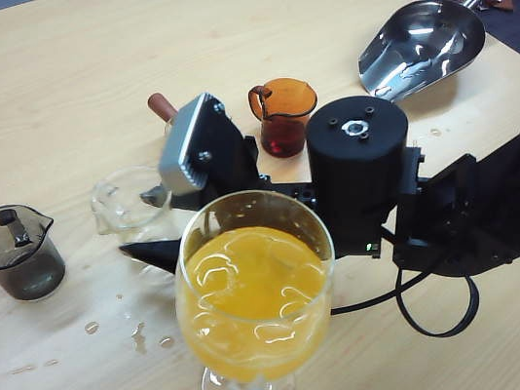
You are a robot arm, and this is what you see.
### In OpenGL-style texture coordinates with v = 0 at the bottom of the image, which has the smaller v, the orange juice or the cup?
The orange juice

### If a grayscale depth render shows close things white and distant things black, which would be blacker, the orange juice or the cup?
The cup

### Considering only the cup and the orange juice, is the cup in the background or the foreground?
The background

